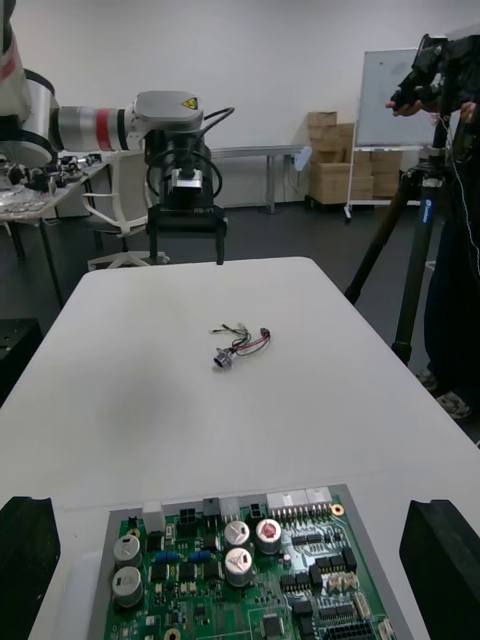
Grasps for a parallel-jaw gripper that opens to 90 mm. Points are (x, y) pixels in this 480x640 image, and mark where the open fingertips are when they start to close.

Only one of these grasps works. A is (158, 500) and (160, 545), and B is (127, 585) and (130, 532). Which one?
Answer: A

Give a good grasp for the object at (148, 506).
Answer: [[134, 525], [175, 516]]

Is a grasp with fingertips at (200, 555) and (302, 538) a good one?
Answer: Yes

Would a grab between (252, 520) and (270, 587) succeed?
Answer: No

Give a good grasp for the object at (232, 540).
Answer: [[209, 555], [295, 556]]

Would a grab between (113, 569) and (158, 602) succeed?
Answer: No

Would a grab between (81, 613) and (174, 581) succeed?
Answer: Yes

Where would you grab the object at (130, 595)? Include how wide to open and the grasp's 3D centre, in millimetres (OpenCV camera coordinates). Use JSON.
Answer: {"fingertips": [[90, 598], [168, 588]], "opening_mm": 50, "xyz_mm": [-68, 176, 251]}

